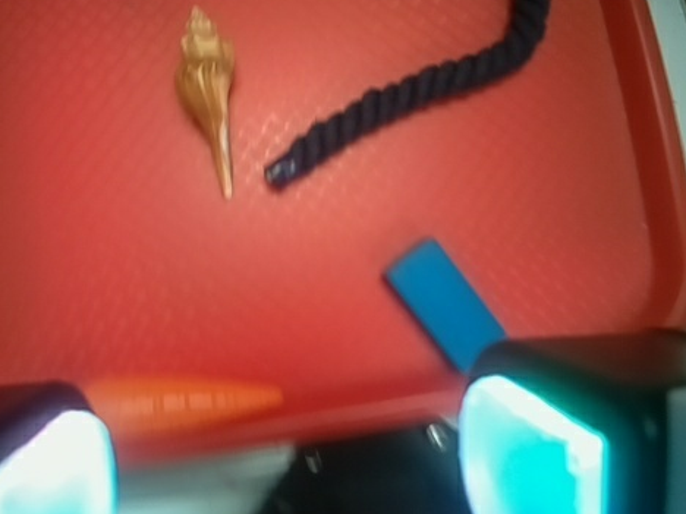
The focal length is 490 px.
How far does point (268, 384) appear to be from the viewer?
23.7 cm

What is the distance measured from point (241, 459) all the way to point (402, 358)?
0.095 metres

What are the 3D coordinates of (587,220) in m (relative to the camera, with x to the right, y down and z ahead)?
(0.128, -0.019, 0.260)

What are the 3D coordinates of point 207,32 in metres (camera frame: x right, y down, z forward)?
(-0.060, -0.101, 0.208)

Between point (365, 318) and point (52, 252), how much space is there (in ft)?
0.522

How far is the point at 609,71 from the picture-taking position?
264 millimetres

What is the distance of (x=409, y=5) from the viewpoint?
0.249 meters

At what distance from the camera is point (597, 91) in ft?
0.861

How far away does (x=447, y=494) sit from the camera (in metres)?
0.215

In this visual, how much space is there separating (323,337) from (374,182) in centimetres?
8.2

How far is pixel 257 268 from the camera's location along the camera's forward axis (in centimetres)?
23.7

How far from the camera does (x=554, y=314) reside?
0.257 m

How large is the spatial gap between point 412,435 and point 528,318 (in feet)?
0.276

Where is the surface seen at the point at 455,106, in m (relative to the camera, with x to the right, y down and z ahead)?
(0.058, -0.077, 0.251)

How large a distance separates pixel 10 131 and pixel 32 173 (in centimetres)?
2.5

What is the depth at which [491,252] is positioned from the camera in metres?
0.253

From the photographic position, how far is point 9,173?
22.1cm

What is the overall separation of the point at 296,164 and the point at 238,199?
3.6 centimetres
